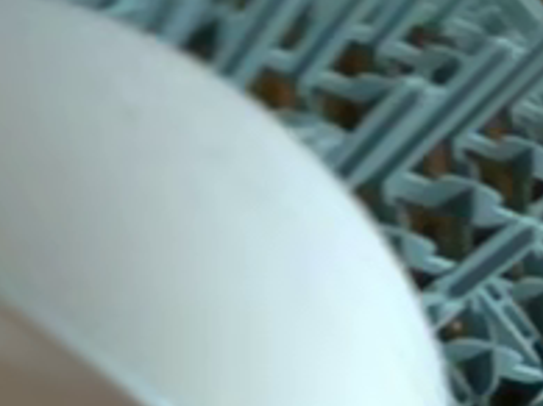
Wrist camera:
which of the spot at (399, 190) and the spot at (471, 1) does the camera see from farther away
spot at (471, 1)
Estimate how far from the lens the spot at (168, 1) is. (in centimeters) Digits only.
34.2
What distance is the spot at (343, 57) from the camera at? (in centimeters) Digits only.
40.4
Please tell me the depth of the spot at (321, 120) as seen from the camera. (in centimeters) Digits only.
36.0
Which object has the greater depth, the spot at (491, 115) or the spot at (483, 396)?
spot at (491, 115)
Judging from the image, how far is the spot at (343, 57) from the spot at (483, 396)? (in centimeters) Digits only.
16.6
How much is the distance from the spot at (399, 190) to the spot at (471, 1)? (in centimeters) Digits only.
12.6
